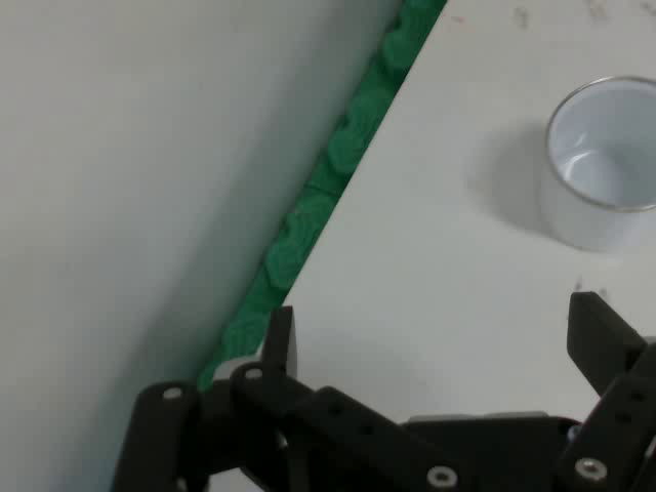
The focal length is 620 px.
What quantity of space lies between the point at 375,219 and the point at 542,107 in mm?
147

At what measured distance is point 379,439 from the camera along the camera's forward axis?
0.339 ft

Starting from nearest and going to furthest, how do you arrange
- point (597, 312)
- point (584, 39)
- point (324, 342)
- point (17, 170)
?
1. point (597, 312)
2. point (17, 170)
3. point (324, 342)
4. point (584, 39)

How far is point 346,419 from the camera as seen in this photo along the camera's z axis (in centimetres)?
11.0

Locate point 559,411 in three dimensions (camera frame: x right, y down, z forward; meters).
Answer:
(0.140, 0.101, 0.379)

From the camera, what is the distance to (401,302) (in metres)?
0.422

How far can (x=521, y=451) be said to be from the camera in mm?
108

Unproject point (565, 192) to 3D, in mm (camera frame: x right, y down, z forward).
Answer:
(132, -30, 349)

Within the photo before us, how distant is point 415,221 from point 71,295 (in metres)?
0.230

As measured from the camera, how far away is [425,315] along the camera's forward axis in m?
0.416

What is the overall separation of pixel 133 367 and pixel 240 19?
24.5cm

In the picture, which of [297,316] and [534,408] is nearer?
[534,408]

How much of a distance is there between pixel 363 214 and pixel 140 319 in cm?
17.1

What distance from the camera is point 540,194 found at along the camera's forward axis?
0.400m

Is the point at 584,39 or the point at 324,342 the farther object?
the point at 584,39

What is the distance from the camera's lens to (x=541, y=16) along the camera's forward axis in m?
0.482

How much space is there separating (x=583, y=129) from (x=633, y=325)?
12.6 cm

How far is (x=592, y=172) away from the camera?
42.6 centimetres

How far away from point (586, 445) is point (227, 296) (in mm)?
419

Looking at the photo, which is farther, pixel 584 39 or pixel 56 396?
pixel 584 39

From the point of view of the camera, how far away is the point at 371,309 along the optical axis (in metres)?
0.423

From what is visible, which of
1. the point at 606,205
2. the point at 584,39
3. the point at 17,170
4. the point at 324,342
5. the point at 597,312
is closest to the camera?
the point at 597,312

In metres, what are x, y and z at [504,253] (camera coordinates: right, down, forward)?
(0.119, 0.006, 0.421)
